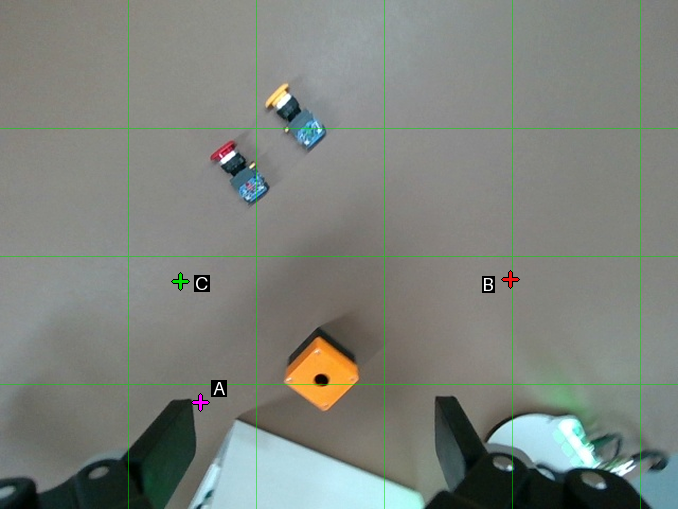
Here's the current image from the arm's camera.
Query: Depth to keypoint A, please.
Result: 26 inches
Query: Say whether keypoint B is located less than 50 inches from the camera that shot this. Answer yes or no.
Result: yes
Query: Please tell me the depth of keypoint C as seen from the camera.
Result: 23 inches
